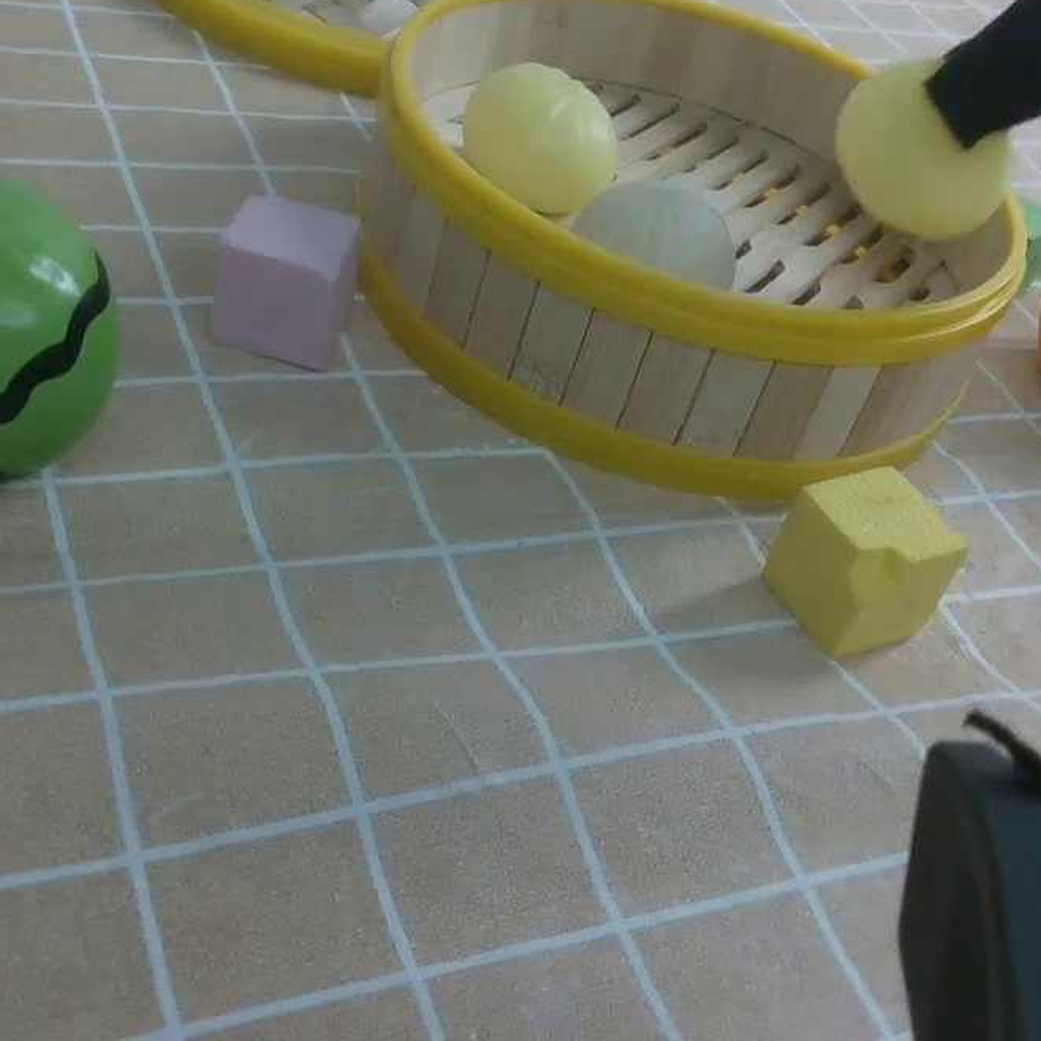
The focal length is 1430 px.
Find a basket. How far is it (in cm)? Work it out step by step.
Position in the image: (771, 386)
Endpoints: (375, 147), (985, 339)
Span in pixels = √((985 − 375)² + (339 − 147)²) = 640 px
Real span ≈ 19.5 cm
Depth = focal length × real span ÷ span in pixels = 1430 × 19.5 ÷ 640 = 43.6 cm
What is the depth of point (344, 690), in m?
0.341
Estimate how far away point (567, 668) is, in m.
0.365
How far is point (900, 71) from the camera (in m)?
0.454
